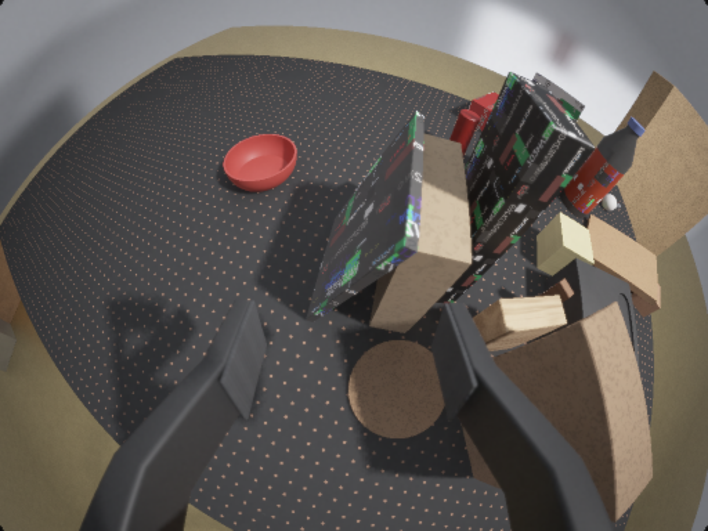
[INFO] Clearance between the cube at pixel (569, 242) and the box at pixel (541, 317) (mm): 104 millimeters
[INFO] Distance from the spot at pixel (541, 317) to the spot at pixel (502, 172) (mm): 117 millimeters
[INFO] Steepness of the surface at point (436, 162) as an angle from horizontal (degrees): 0°
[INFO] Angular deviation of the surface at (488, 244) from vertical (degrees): 0°
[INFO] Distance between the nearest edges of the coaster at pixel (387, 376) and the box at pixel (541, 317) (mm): 20 millimeters
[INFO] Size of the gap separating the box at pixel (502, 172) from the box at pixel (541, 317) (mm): 29 millimeters
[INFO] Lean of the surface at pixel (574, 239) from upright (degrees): 90°
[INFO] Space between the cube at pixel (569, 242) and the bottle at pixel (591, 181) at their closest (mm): 105 millimeters
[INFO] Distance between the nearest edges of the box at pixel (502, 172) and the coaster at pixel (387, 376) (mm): 46 millimeters
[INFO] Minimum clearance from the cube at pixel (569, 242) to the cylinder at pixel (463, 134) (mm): 164 millimeters
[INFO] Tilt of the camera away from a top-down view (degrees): 28°
